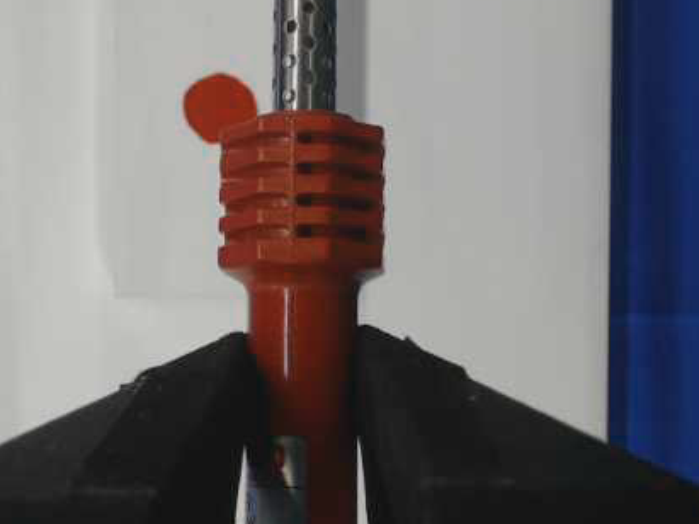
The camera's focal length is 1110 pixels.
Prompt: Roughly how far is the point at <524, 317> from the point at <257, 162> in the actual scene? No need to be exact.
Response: about 18 centimeters

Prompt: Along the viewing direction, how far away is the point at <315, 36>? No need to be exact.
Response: about 16 centimeters

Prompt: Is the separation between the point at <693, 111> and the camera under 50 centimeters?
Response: yep

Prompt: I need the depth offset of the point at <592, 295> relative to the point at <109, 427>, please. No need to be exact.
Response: about 22 centimeters

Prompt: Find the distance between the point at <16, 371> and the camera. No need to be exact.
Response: about 30 centimeters

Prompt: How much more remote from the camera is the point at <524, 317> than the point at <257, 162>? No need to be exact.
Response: about 17 centimeters

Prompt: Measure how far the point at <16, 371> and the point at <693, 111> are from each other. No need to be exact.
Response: about 21 centimeters

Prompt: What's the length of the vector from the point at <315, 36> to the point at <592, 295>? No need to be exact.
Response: about 18 centimeters

